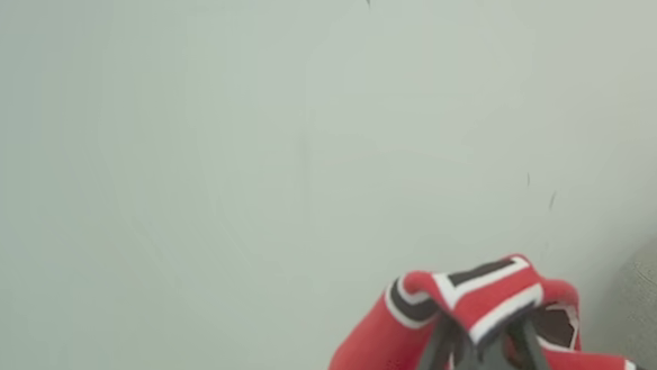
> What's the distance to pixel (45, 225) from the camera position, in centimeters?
~45.7 centimeters
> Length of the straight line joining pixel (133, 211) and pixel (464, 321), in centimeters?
~41.6 centimeters
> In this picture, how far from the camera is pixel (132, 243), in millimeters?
~478 millimeters
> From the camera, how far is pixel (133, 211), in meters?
~0.475 meters
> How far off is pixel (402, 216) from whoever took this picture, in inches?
~21.7 inches
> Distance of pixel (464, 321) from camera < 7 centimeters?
no
